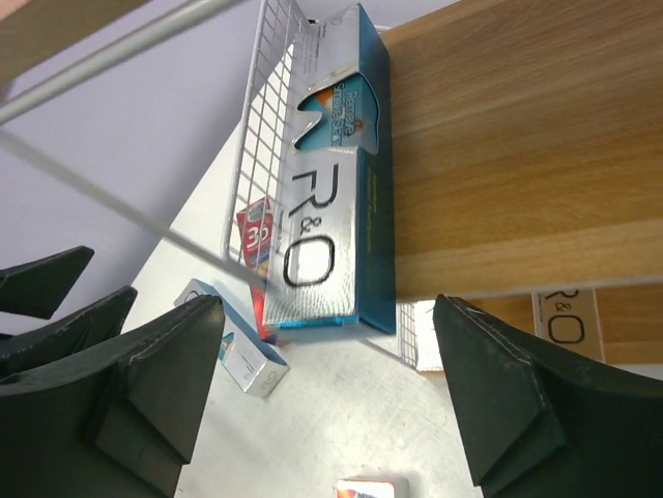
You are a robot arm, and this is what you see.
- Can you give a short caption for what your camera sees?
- A robot gripper reaches toward a shiny silver and teal carton in a white wire rack beside a wooden panel.
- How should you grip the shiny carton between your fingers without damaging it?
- Close your fingers gently on its sides, since a thin carton could be crushed by a hard squeeze.
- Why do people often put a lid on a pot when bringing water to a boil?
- The lid traps heat and steam, so the water boils sooner.
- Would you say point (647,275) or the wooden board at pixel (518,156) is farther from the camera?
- The wooden board at pixel (518,156) is further.
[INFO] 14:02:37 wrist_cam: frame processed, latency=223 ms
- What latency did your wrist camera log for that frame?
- The logged latency was 223 ms.
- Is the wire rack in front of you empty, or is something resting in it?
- It isn't empty; a carton is resting in it against the wooden panel.
